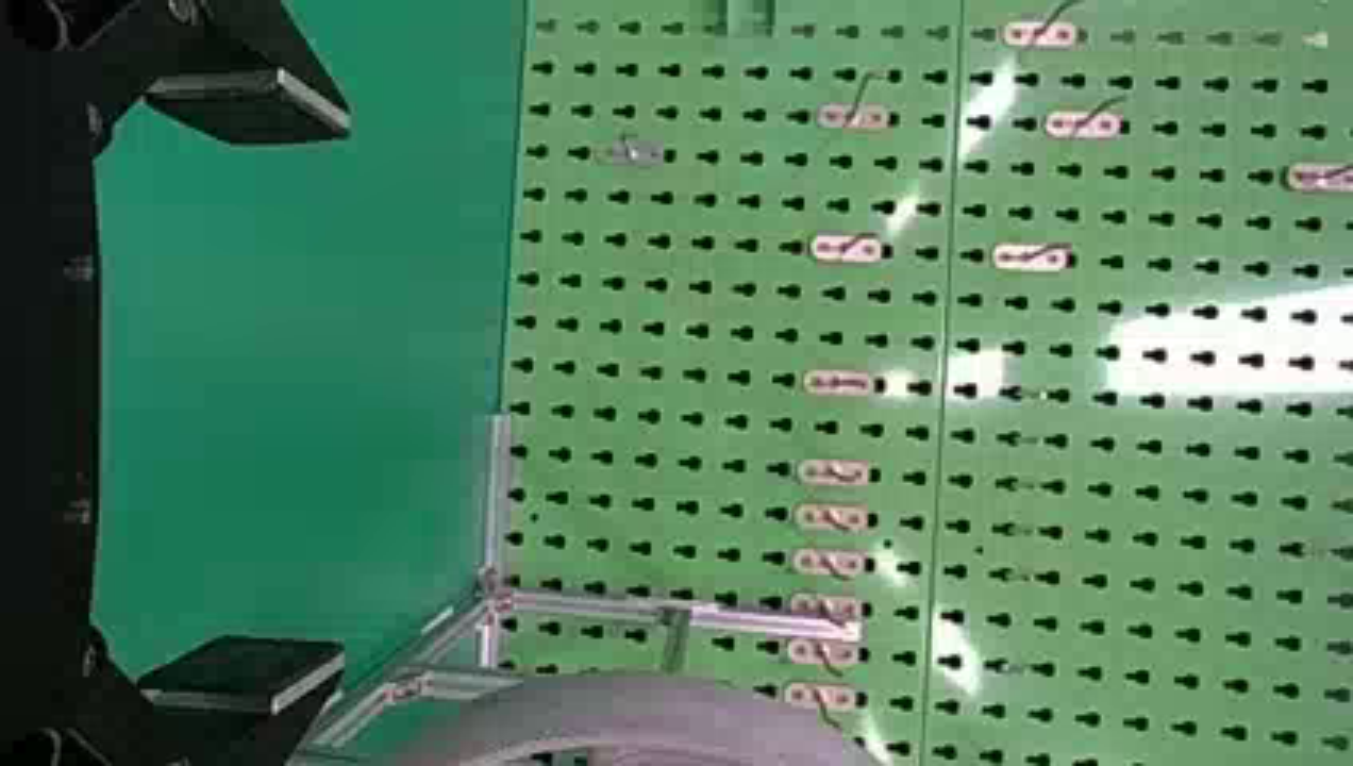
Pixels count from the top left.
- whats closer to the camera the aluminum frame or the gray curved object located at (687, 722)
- The gray curved object
